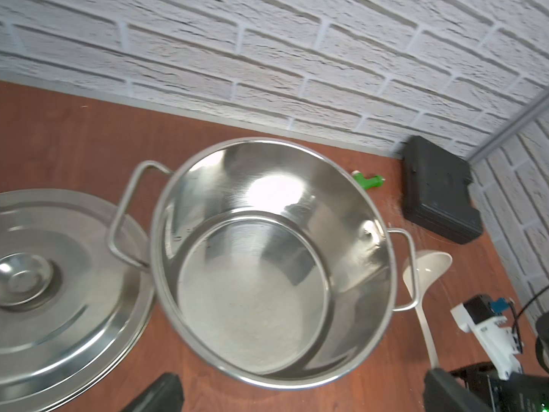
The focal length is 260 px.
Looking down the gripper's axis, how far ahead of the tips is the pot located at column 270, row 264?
about 0.290 meters
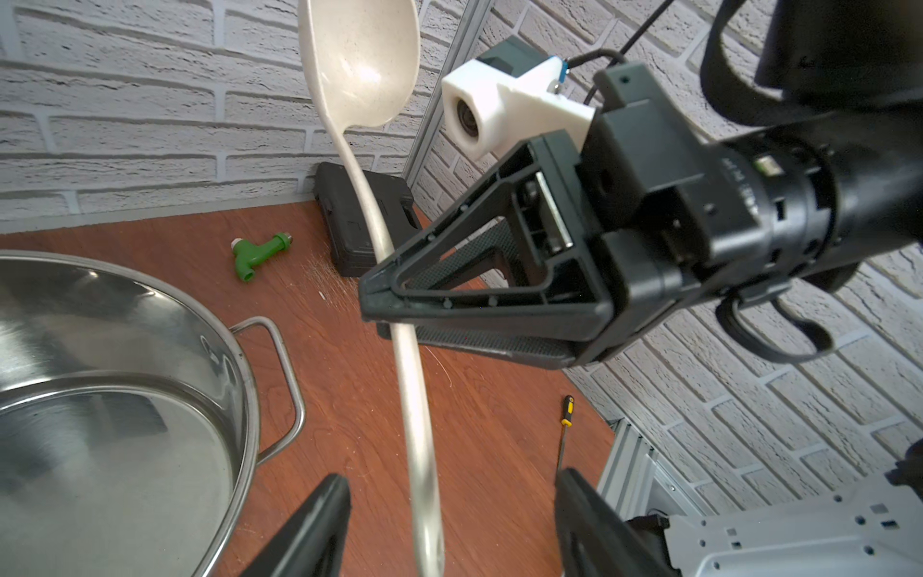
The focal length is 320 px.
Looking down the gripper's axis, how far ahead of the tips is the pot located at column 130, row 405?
about 0.171 meters
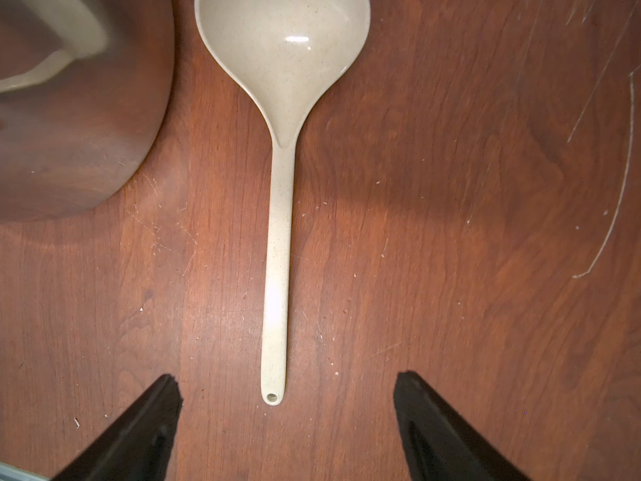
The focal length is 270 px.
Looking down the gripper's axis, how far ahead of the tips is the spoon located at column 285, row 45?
about 0.147 meters
